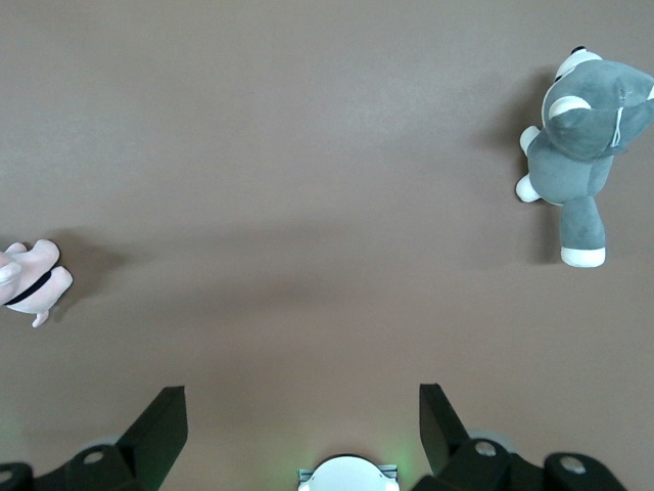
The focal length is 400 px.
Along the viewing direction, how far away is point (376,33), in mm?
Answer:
573 millimetres
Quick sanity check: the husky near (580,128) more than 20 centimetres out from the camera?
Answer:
yes
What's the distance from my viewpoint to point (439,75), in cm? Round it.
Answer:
58 centimetres
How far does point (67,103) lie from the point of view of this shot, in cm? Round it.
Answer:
61 centimetres
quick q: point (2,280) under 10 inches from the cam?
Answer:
no
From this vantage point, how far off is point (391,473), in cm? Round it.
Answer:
73 centimetres
